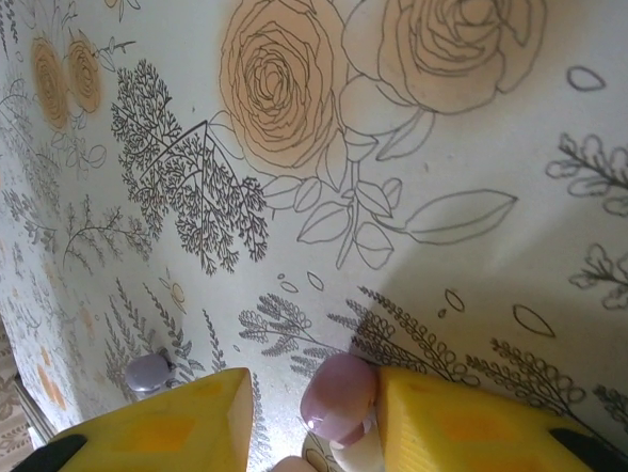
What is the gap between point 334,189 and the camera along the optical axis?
8.8cm

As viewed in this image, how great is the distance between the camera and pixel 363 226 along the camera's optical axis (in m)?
0.086

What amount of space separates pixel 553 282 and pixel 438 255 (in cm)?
1.9

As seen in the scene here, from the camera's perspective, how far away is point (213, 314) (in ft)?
0.454

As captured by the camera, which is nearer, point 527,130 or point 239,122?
point 527,130

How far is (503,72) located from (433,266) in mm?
35

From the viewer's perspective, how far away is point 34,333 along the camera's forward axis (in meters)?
0.367

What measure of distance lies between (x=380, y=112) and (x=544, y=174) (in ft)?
0.098

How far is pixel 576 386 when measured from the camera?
0.066m

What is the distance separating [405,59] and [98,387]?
280 millimetres

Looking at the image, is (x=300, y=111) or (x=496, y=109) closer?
(x=496, y=109)

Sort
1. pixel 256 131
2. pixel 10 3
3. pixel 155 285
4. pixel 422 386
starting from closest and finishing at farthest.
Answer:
pixel 422 386 < pixel 256 131 < pixel 155 285 < pixel 10 3

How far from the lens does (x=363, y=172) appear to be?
0.082 meters

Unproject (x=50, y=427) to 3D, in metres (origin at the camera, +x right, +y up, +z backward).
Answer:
(-0.295, -0.214, -0.463)

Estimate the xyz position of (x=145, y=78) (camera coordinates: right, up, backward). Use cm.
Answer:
(-5.2, 4.9, -12.7)

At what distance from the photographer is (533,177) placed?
62 millimetres

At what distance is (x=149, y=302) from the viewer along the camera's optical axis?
0.172 metres

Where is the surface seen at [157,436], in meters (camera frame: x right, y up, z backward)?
(-0.027, -0.034, -0.071)

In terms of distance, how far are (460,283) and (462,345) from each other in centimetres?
1.2

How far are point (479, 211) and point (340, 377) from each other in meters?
0.045

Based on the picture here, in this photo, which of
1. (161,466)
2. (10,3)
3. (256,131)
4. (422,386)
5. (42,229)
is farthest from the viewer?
(42,229)

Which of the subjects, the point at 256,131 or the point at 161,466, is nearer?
the point at 161,466

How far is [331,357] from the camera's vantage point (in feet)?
0.323
